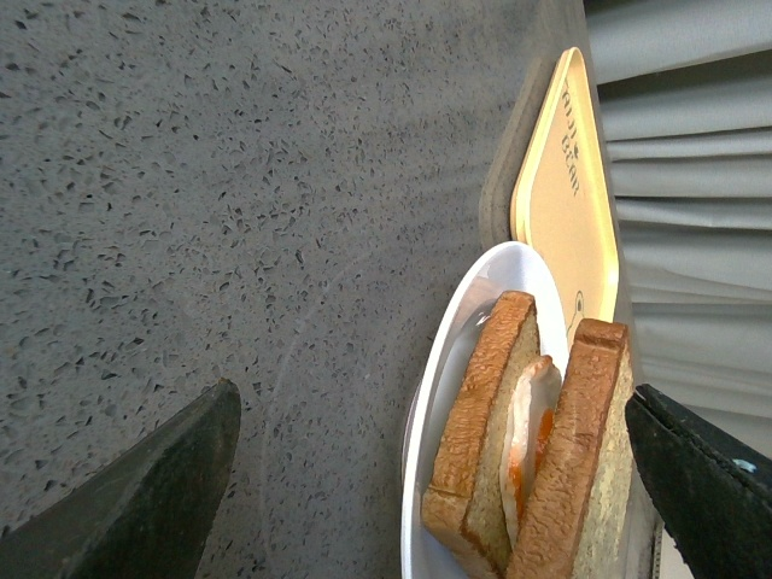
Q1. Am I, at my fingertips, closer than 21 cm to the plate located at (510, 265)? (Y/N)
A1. Y

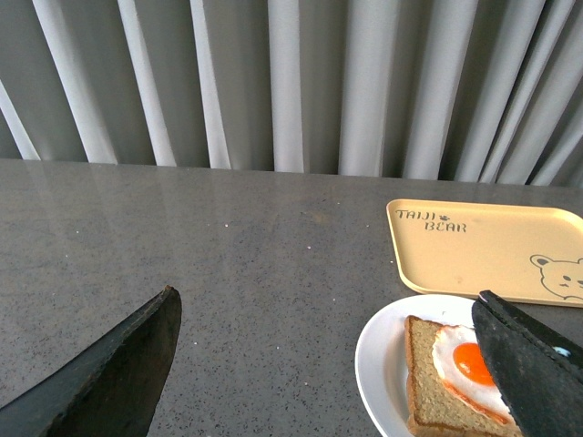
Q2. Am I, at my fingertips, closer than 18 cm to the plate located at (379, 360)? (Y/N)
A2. N

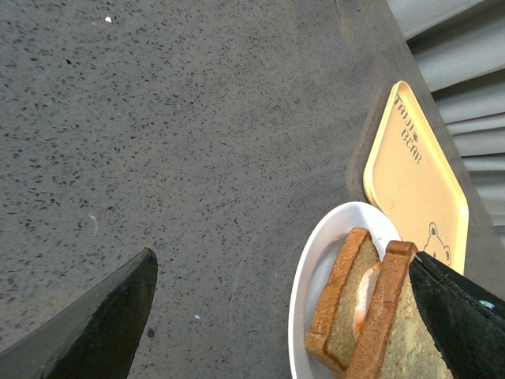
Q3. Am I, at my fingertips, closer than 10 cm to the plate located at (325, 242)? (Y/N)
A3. N

